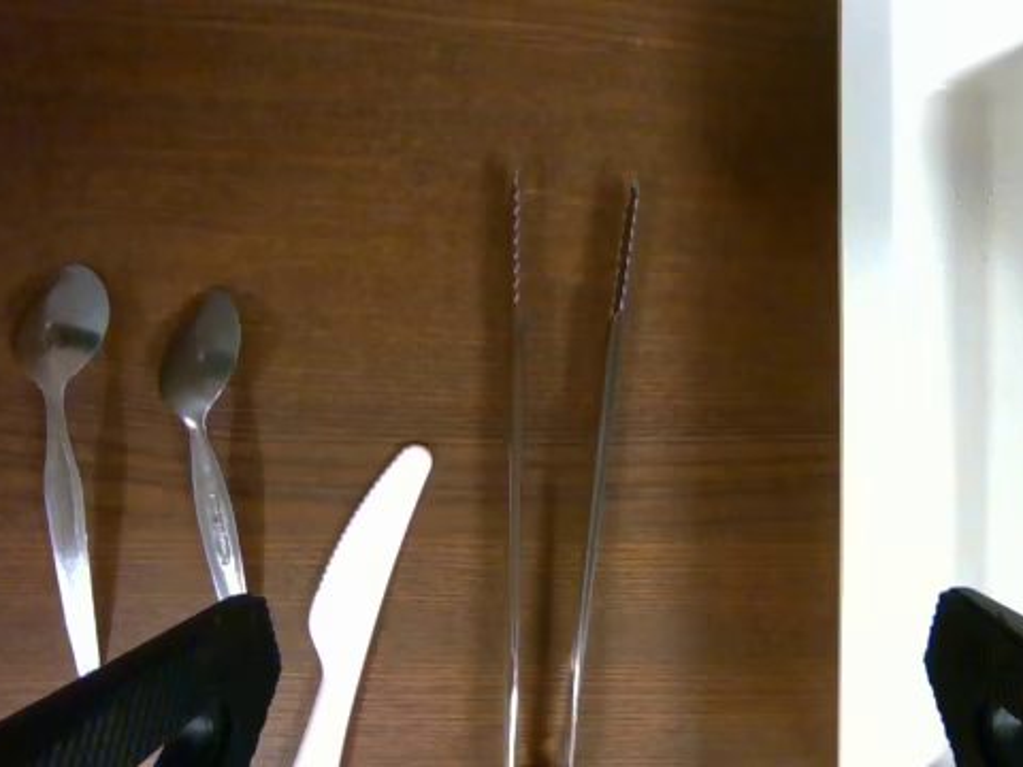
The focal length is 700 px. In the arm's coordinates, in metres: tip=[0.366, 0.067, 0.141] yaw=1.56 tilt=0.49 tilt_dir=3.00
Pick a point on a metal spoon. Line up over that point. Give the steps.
Metal spoon: pixel (62, 329)
Spot straight below the gripper: (572, 493)
Offset right in the image: about -0.172 m
Offset up in the image: about 0.054 m
Image right, in the arm's axes = (cos(yaw), sin(yaw)) = (cos(1.56), sin(1.56)) = (0.011, 1.000)
Image up, in the arm's axes = (-sin(yaw), cos(yaw)) = (-1.000, 0.011)
Move = offset right * image right + offset up * image up = -0.172 * (0.011, 1.000) + 0.054 * (-1.000, 0.011) = (-0.056, -0.171) m
Goal = tip + move = (0.366, 0.067) + (-0.056, -0.171) = (0.310, -0.104) m
Distance to move = sqrt((-0.056)^2 + (-0.171)^2) = 0.180 m
Lined up before moving (within 0.02 m)? 0.180 >= 0.02, so no
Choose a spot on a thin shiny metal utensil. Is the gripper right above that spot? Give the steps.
Thin shiny metal utensil: pixel (631, 211)
Spot straight below the gripper: (572, 493)
Offset right in the image: about 0.020 m
Offset up in the image: about 0.100 m
Image right, in the arm's axes = (cos(yaw), sin(yaw)) = (cos(1.56), sin(1.56)) = (0.011, 1.000)
Image up, in the arm's axes = (-sin(yaw), cos(yaw)) = (-1.000, 0.011)
Move = offset right * image right + offset up * image up = 0.020 * (0.011, 1.000) + 0.100 * (-1.000, 0.011) = (-0.100, 0.021) m
Goal = tip + move = (0.366, 0.067) + (-0.100, 0.021) = (0.266, 0.088) m
Distance to move = sqrt((-0.100)^2 + 0.021^2) = 0.102 m
Lined up (within 0.02 m)? 0.102 >= 0.02, so no
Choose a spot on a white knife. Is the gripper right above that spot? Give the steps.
White knife: pixel (352, 589)
Spot straight below the gripper: (572, 493)
Offset right in the image: about -0.075 m
Offset up in the image: about -0.034 m
Image right, in the arm's axes = (cos(yaw), sin(yaw)) = (cos(1.56), sin(1.56)) = (0.011, 1.000)
Image up, in the arm's axes = (-sin(yaw), cos(yaw)) = (-1.000, 0.011)
Move = offset right * image right + offset up * image up = -0.075 * (0.011, 1.000) + (-0.034) * (-1.000, 0.011) = (0.033, -0.075) m
Goal = tip + move = (0.366, 0.067) + (0.033, -0.075) = (0.399, -0.008) m
Distance to move = sqrt(0.033^2 + (-0.075)^2) = 0.082 m
Lined up (within 0.02 m)? 0.082 >= 0.02, so no
